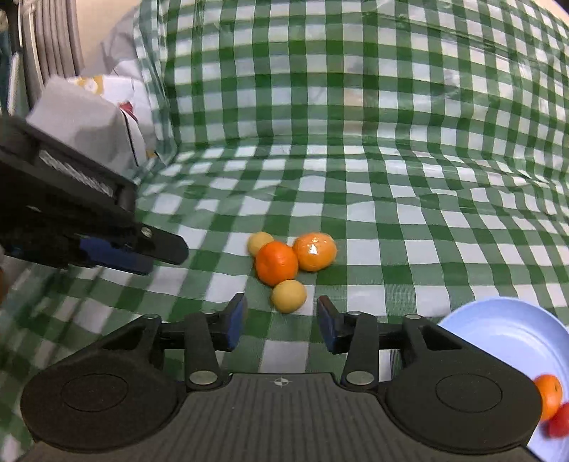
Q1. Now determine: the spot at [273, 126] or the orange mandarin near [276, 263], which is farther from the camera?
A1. the spot at [273, 126]

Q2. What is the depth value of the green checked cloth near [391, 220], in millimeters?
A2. ~278 millimetres

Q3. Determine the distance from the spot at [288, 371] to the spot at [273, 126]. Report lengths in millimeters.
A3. ~397 millimetres

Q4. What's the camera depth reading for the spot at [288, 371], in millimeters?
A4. ~169 millimetres

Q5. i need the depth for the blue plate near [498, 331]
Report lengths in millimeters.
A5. ~155 millimetres

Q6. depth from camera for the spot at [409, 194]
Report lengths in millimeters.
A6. ~314 millimetres

